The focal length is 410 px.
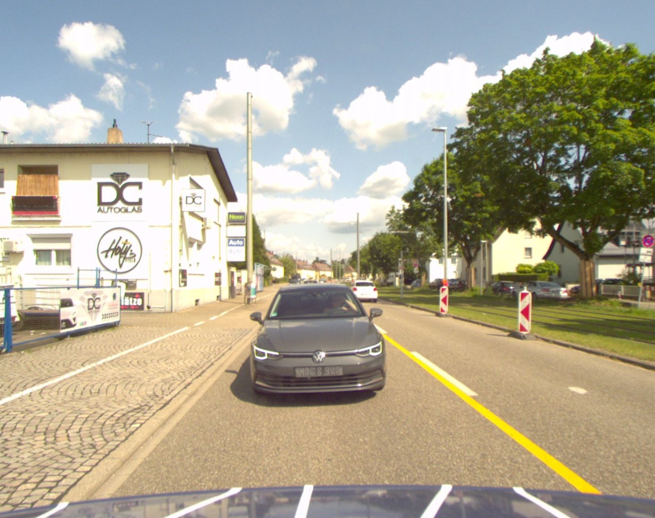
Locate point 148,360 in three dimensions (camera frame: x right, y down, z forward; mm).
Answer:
(-3609, 2040, 7928)

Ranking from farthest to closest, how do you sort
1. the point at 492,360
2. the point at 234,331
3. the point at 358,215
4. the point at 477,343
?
the point at 358,215 > the point at 234,331 > the point at 477,343 > the point at 492,360

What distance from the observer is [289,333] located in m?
5.55

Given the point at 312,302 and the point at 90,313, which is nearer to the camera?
the point at 312,302

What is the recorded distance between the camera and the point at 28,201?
56.2ft

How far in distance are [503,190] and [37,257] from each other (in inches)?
951

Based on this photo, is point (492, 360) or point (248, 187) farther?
point (248, 187)

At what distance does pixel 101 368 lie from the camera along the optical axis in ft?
23.5

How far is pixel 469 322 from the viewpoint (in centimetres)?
1463

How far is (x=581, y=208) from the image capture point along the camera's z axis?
71.5ft

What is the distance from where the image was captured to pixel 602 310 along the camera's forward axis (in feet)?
64.4

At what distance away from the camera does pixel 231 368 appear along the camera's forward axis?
7.64 metres

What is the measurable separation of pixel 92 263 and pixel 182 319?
5.43m

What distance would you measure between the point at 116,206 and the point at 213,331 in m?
8.72

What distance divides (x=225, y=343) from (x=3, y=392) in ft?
16.6

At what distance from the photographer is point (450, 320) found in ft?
53.4

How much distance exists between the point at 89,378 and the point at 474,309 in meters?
18.7

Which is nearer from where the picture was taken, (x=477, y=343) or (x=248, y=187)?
(x=477, y=343)

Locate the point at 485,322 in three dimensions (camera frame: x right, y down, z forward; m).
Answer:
(5.48, 2.27, 14.53)

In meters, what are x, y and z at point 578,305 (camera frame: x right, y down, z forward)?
(12.90, 2.43, 21.65)

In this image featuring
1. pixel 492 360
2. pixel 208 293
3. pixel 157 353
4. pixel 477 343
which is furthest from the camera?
pixel 208 293

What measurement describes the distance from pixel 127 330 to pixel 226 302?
12827mm

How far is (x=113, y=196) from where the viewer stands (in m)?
17.6
